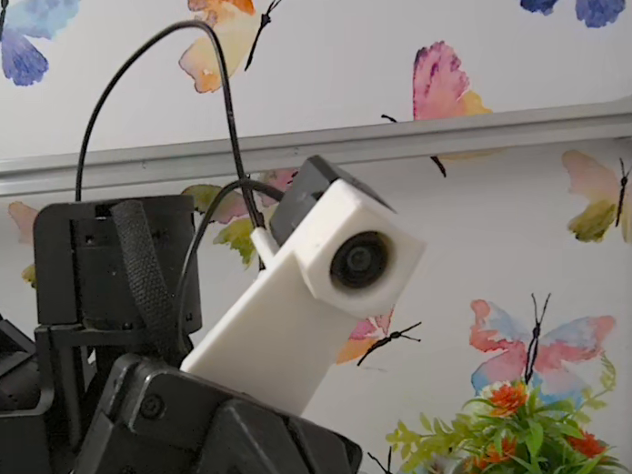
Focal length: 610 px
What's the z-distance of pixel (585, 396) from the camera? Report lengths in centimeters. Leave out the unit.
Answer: 65.6
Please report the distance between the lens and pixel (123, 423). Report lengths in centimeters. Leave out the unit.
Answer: 16.2
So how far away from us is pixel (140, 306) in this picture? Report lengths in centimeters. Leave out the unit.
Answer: 22.2
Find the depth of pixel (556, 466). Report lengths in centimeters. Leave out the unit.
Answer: 45.3
